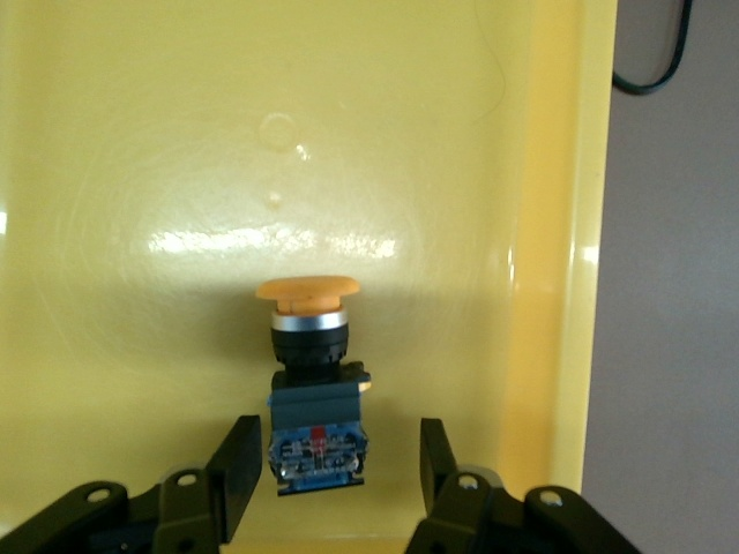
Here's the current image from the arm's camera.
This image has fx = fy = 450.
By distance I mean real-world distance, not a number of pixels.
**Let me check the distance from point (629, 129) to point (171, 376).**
I'd say 23.9 cm.

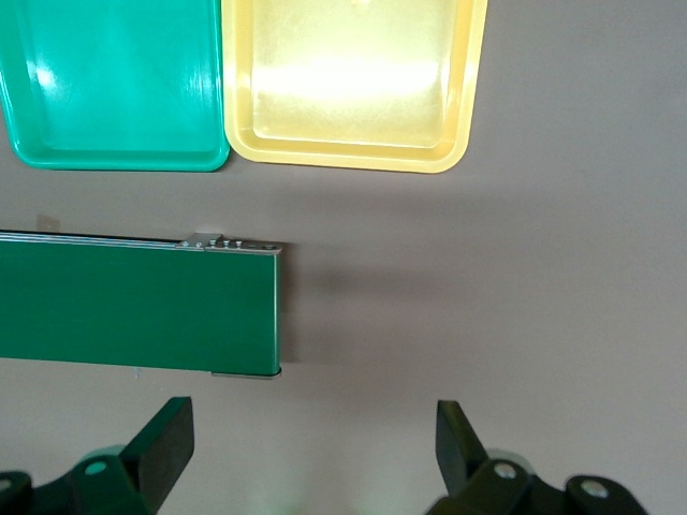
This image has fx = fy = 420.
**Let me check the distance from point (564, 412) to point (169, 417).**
I'd say 59.1 cm.

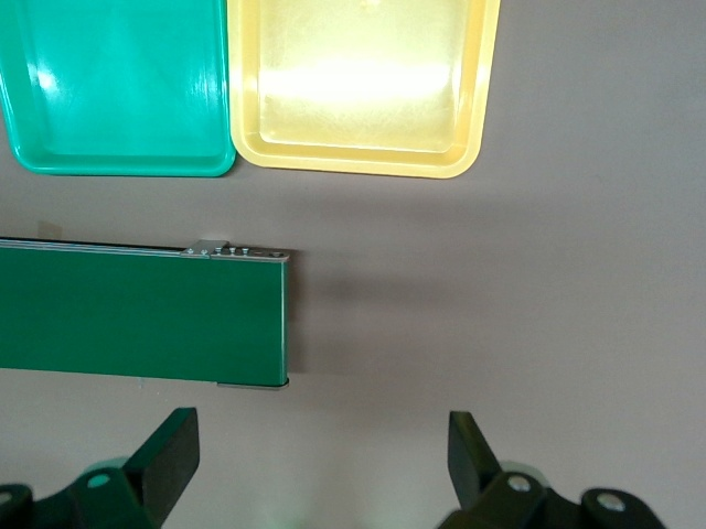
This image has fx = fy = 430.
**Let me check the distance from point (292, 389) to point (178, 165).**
I'd say 31.7 cm.

